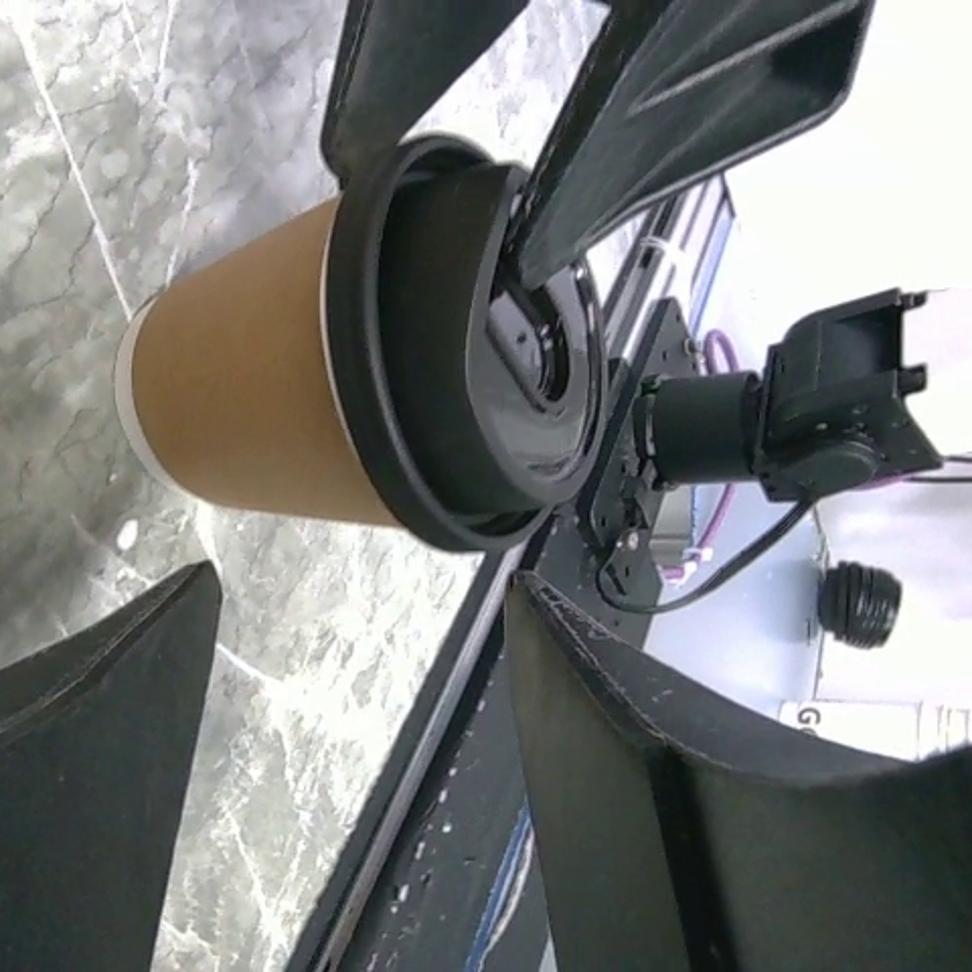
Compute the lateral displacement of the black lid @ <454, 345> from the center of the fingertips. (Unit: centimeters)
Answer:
1.7 centimeters to the right
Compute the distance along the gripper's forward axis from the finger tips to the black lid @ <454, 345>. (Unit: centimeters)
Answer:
Roughly 2.4 centimeters
